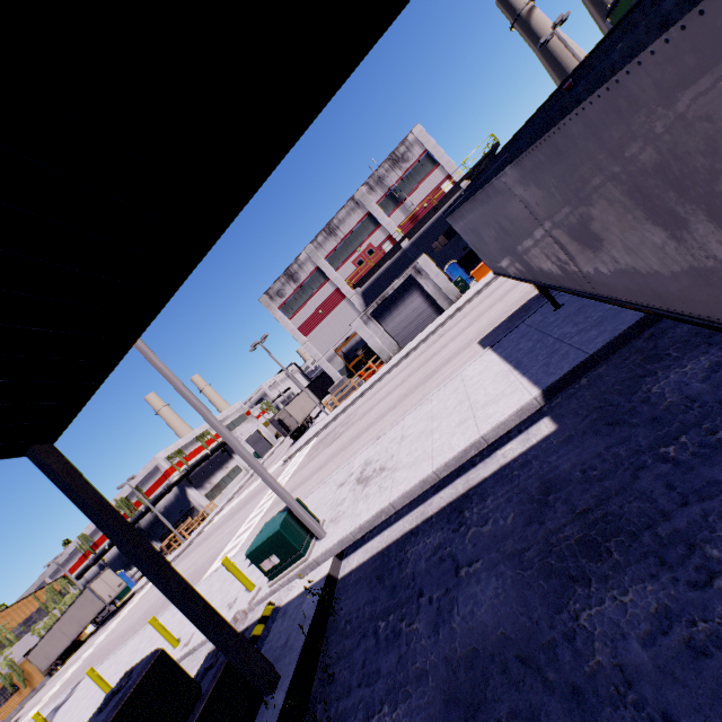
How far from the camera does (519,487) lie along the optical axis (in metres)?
6.02

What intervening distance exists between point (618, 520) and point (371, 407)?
684 inches

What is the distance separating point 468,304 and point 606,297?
833 inches

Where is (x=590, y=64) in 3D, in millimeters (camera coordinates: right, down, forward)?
(1607, -2073, 2527)

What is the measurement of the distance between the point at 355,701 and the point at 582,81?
7551 millimetres

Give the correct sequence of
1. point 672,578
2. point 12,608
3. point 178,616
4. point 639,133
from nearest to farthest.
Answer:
1. point 639,133
2. point 672,578
3. point 178,616
4. point 12,608

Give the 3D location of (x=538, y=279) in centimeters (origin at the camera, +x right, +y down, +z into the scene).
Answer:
(401, -185, 815)

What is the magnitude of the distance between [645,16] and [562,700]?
5300 mm

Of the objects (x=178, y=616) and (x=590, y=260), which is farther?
(x=178, y=616)

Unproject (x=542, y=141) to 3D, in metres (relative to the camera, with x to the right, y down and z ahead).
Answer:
(1.86, -2.26, 3.71)

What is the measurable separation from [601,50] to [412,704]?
6729mm

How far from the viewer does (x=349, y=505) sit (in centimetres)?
970

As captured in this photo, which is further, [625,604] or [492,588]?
[492,588]

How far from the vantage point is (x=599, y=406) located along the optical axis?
609 centimetres

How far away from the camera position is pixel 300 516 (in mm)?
9172

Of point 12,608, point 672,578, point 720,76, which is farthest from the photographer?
point 12,608

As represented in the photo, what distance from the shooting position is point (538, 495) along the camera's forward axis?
5.57 meters

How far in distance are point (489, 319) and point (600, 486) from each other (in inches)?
497

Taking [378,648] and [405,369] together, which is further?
[405,369]

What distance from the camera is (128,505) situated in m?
52.0

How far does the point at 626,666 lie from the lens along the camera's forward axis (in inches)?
128

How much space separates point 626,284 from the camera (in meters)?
4.61

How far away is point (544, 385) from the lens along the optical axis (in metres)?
6.90
